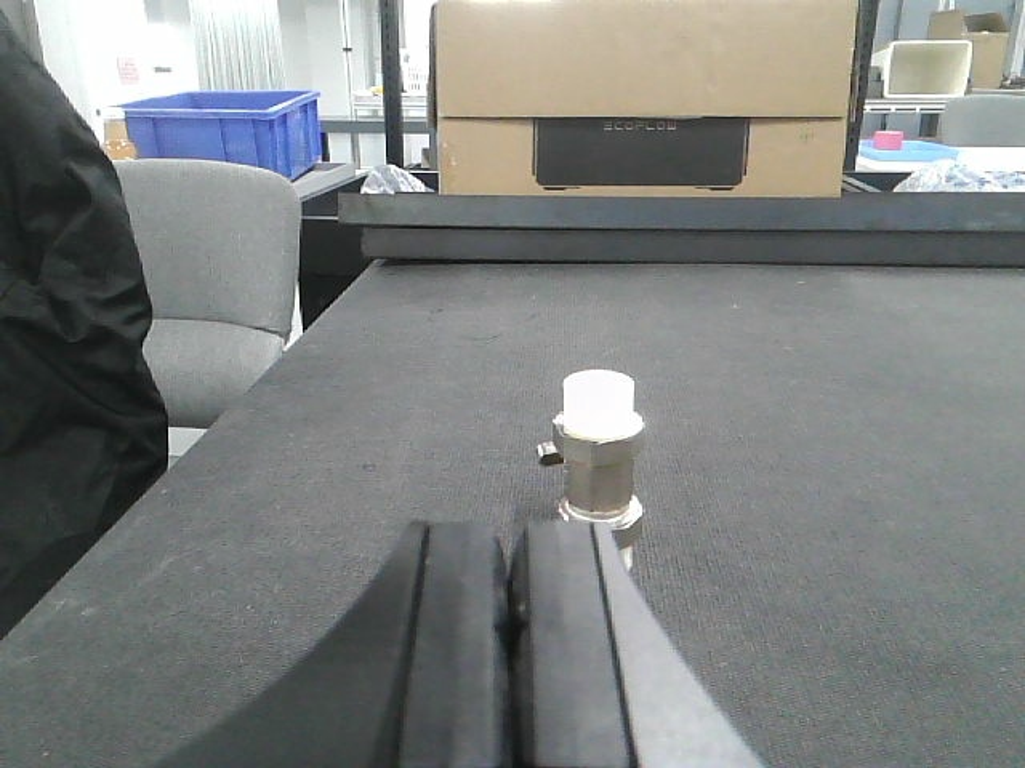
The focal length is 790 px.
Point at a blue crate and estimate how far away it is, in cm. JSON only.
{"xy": [265, 128], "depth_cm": 147.3}
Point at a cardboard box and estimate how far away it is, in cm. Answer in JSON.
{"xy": [567, 96], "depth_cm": 88.7}
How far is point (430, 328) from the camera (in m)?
0.686
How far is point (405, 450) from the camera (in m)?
0.476
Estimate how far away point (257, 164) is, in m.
1.504
